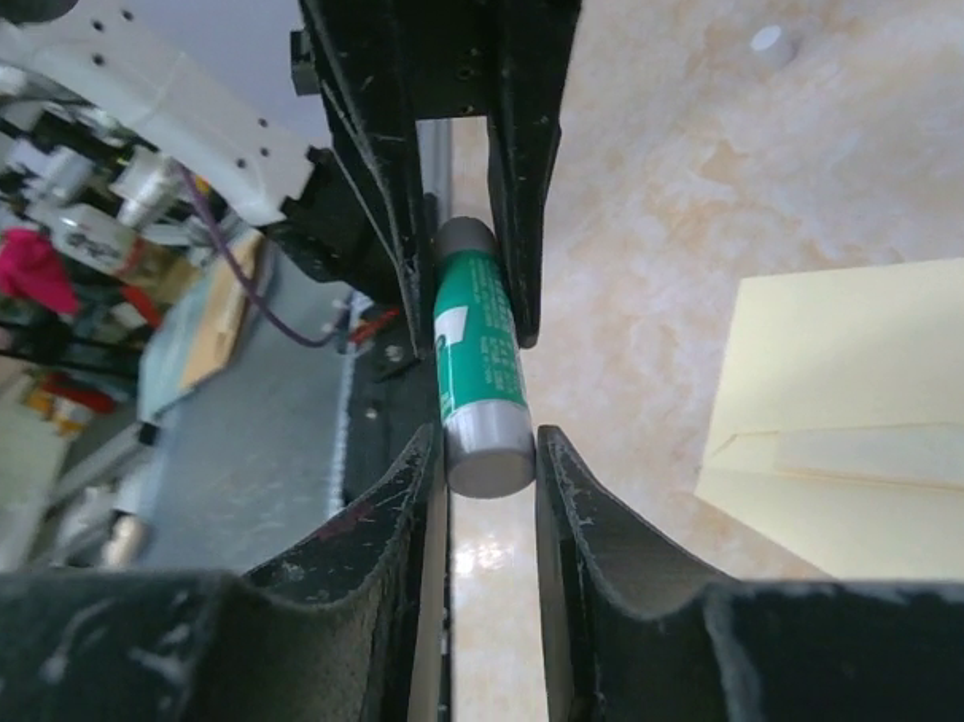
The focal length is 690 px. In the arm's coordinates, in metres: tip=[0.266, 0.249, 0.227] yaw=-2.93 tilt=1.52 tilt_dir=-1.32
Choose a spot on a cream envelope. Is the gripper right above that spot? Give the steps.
Cream envelope: pixel (955, 357)
Where the gripper would land: (496, 439)
Gap right in the image ≈ 0.086 m
Gap up in the image ≈ 0.100 m
Image right, in the arm's axes = (cos(yaw), sin(yaw)) = (cos(-2.93), sin(-2.93)) = (-0.978, -0.210)
Image up, in the arm's axes = (-sin(yaw), cos(yaw)) = (0.210, -0.978)
Move = gap right × image right + gap up × image up = 0.086 × (-0.978, -0.210) + 0.100 × (0.210, -0.978) = (-0.063, -0.116) m
Target = tip + move = (0.266, 0.249) + (-0.063, -0.116) = (0.203, 0.133) m
Distance to move = √((-0.063)² + (-0.116)²) = 0.132 m
Lined up (within 0.02 m)? 0.132 ≥ 0.02, so no
